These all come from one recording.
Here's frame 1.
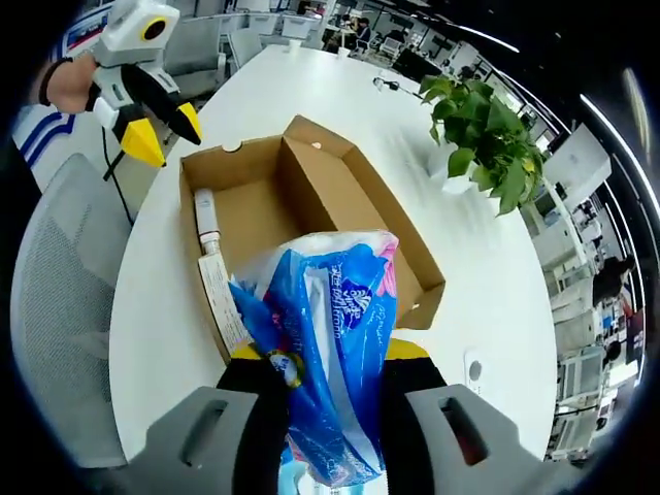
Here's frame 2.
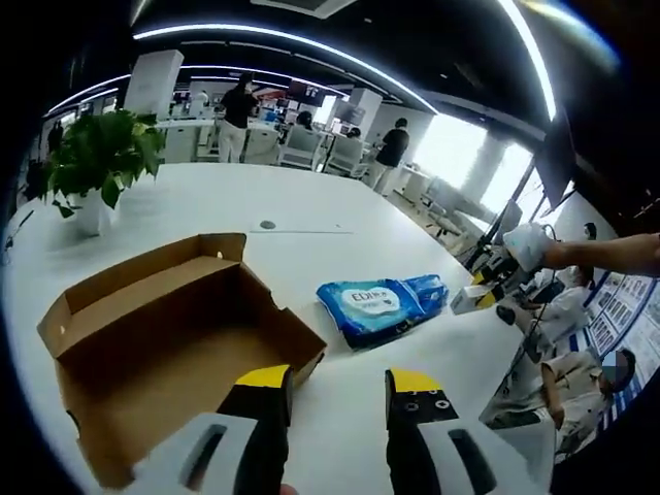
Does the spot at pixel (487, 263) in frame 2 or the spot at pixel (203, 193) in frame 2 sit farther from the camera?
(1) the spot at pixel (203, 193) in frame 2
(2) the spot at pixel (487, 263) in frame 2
(1)
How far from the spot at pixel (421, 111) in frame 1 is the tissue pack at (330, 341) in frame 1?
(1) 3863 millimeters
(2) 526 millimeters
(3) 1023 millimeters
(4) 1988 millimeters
(3)
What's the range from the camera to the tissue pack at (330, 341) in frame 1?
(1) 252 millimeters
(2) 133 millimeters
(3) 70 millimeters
(3)
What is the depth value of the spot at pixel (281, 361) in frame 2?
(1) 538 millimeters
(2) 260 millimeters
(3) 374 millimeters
(2)
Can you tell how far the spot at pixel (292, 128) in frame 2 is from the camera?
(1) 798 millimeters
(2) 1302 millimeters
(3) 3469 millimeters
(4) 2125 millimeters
(4)
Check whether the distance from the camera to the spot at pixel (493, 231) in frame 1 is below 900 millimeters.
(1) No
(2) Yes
(2)
